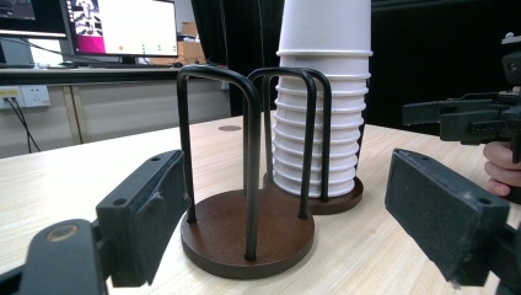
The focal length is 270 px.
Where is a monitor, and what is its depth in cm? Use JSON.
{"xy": [125, 28], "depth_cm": 127.8}
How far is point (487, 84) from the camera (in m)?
0.661
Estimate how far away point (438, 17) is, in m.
0.705
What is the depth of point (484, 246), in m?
0.057
